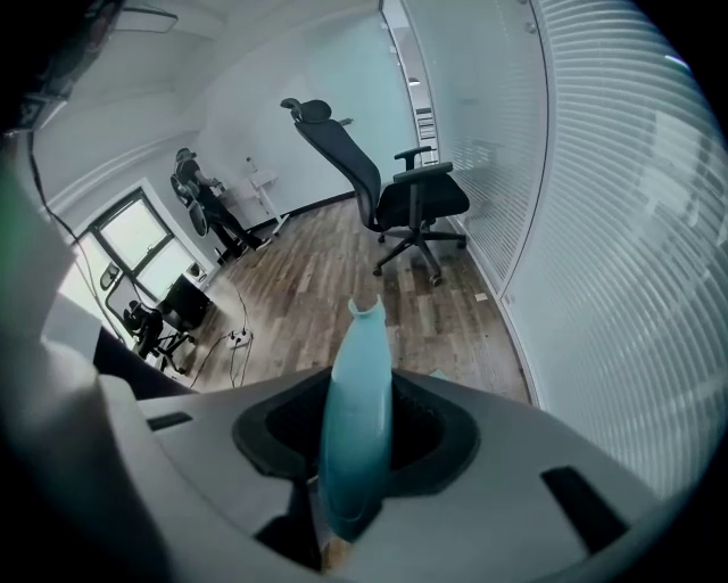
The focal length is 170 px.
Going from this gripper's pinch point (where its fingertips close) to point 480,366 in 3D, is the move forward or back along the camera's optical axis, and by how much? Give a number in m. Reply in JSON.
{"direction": "forward", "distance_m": 0.530}

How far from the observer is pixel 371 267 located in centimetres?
131.2

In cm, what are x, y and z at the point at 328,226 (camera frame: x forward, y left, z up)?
(206.2, 44.4, 75.4)

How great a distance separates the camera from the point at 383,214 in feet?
2.766

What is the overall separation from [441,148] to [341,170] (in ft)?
3.283

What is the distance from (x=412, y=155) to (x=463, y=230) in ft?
2.105

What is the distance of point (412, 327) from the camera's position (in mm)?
878

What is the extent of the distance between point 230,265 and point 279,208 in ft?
4.143

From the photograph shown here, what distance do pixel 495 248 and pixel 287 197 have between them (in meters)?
2.928

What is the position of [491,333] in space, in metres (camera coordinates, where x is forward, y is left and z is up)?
(0.709, -0.631, -0.232)

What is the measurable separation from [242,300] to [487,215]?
212.3 cm

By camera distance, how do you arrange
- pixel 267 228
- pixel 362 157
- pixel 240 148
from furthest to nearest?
1. pixel 267 228
2. pixel 240 148
3. pixel 362 157

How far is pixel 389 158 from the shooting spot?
2008 millimetres

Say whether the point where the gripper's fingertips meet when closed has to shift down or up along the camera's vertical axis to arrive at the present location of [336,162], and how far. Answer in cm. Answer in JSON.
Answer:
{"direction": "up", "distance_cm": 61.1}

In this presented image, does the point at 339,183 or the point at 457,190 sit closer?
the point at 457,190

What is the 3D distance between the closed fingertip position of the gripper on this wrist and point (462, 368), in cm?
78.1

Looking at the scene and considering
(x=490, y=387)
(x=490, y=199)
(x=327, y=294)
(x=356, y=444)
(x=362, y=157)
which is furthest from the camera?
(x=327, y=294)

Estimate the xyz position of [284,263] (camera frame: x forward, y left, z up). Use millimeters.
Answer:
(1749, 851, 242)

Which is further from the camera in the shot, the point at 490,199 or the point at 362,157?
the point at 362,157

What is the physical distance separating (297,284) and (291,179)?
1.932 m

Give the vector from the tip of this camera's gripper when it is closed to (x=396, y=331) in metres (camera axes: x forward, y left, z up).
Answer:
(0.784, -0.184, -0.194)

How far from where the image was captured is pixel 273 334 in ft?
3.691

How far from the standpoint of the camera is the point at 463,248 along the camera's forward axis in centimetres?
113.4

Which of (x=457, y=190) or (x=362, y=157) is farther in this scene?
(x=362, y=157)

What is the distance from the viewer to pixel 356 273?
4.278 ft

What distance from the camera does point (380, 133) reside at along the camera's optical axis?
1.771 meters

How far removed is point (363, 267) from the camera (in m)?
1.339
